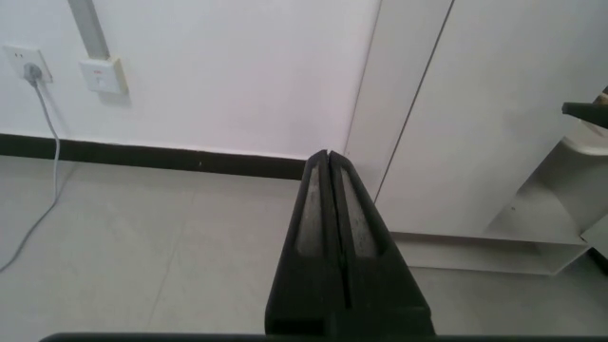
1. does the spot at pixel column 552, row 229 exceed 30 centimeters in distance from the camera
Yes.
2. Looking at this photo, what's the depth of the spot at pixel column 444, row 170? Report lengths in centimeters.
43.4 centimeters from the camera.
3. Which is the more faraway one, the spot at pixel column 67, row 166 or the spot at pixel column 445, row 228?
The farther one is the spot at pixel column 67, row 166.
4. How far do you reckon the spot at pixel column 67, row 166 is from the spot at pixel column 567, row 39? Report lengths in centimeters.
Around 89.8 centimeters.
5. I want to know how far the spot at pixel column 567, row 39 is from the camera. Report lengths in centimeters.
Looks like 31.6 centimeters.
